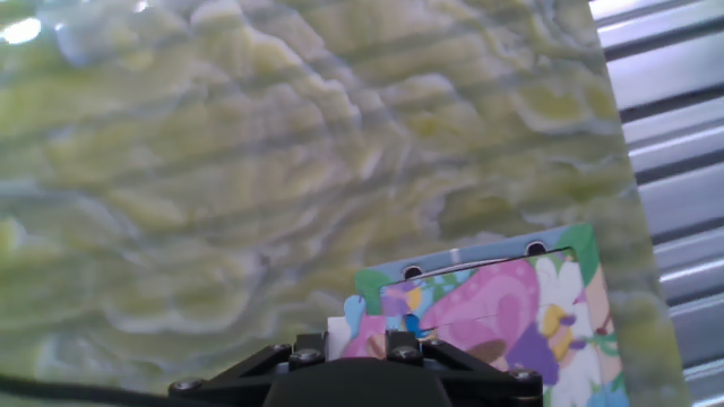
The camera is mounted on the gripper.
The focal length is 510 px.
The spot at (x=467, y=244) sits 12in from the camera.
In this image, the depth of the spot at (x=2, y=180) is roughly 12in.
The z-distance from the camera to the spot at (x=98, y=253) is 12in.
